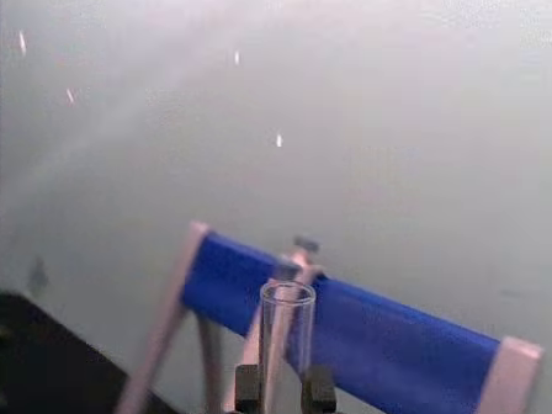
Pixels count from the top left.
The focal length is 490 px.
Depth-wise, of the tube at (x=285, y=349) and the spot at (x=417, y=146), the nearer is the tube at (x=285, y=349).
The camera is separated from the spot at (x=202, y=226) by 17 inches.
Seen from the camera, the spot at (x=73, y=369) lies at a depth of 26 inches.
The distance of the tube at (x=285, y=349) from the spot at (x=458, y=17) is about 14 inches.
